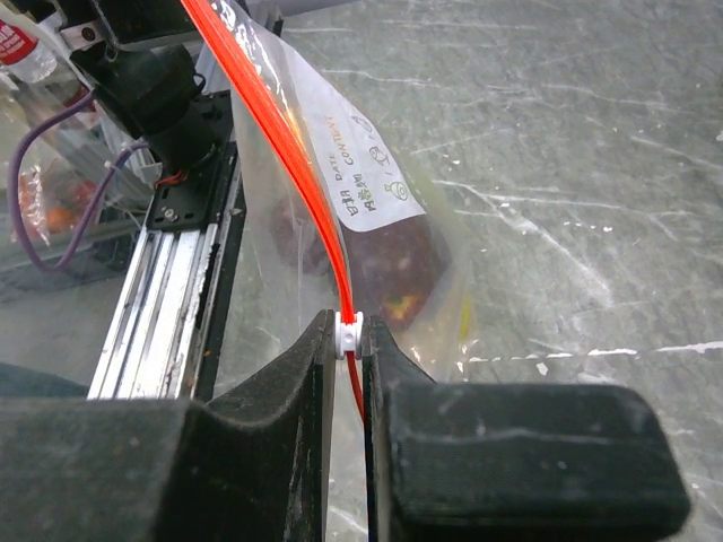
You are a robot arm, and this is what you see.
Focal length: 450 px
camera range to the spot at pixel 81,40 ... 0.21 m
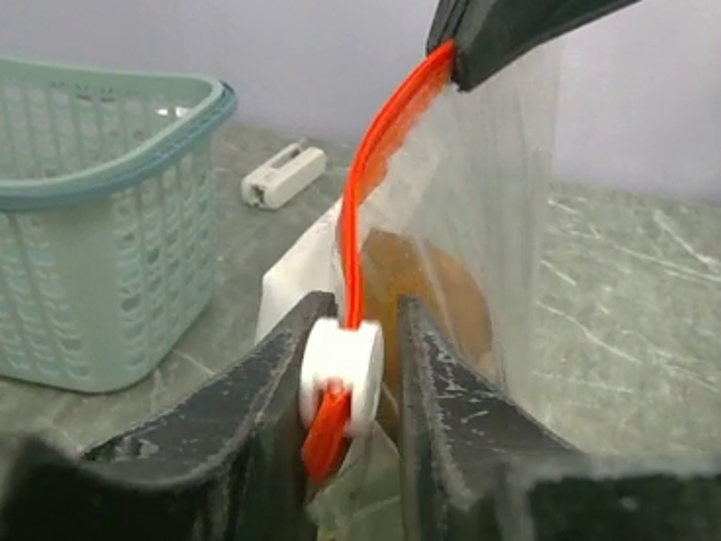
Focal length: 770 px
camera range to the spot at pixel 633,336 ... 0.57 m
